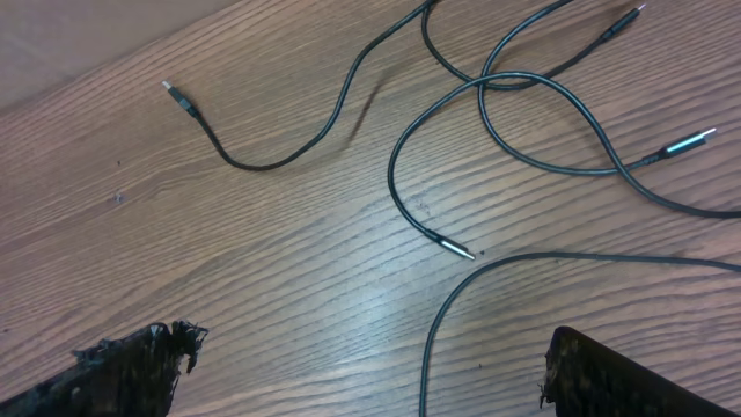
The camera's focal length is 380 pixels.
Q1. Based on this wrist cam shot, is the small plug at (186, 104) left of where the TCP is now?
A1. Yes.

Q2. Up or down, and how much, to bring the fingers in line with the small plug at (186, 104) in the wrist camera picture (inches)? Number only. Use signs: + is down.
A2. -0.3

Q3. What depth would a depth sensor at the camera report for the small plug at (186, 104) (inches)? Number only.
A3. 14.7

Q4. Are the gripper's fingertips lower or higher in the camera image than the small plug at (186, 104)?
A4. Lower.

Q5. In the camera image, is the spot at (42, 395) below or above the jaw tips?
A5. Below.

